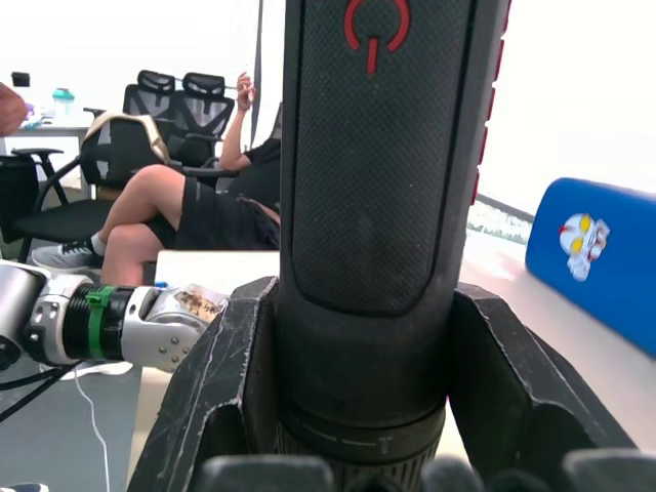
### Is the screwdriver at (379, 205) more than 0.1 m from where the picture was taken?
nope

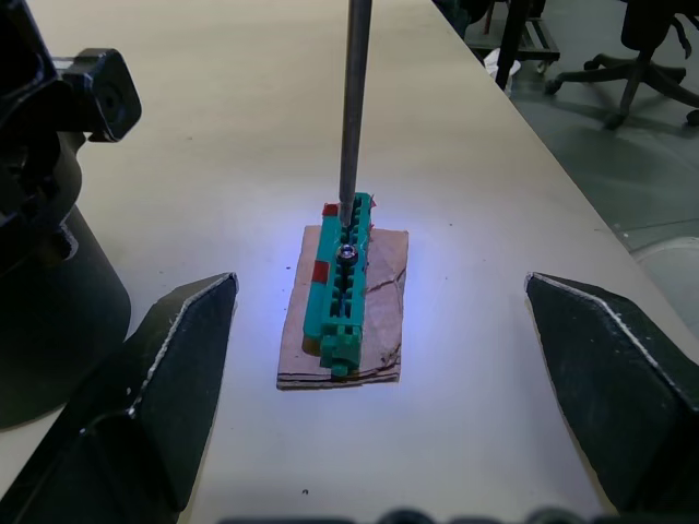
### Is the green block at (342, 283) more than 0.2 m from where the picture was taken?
nope

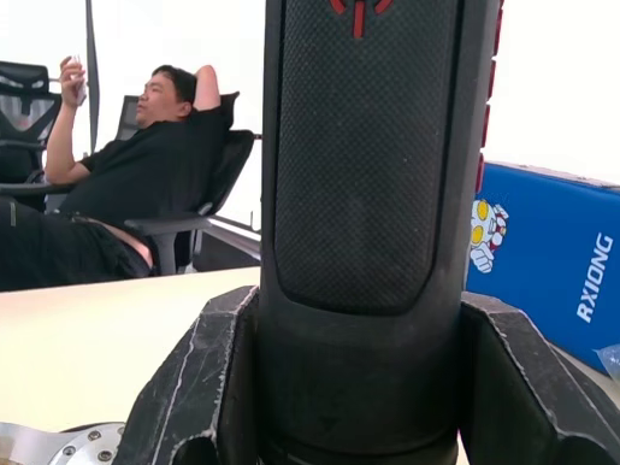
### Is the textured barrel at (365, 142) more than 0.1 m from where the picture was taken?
nope

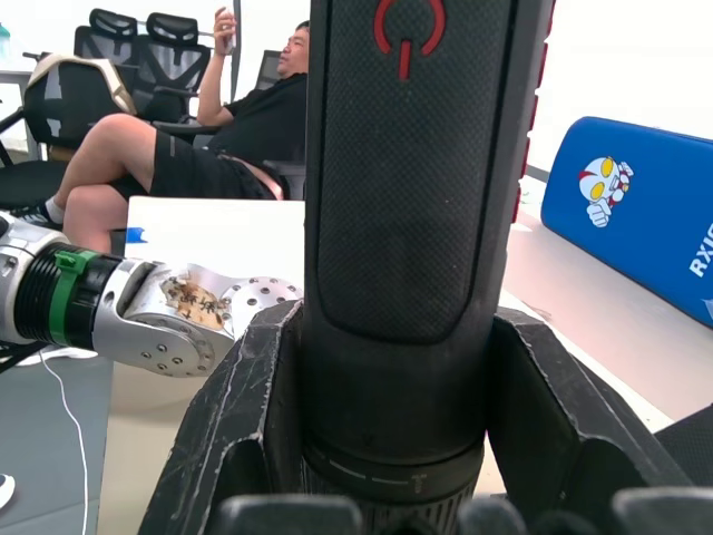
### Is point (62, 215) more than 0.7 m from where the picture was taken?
yep

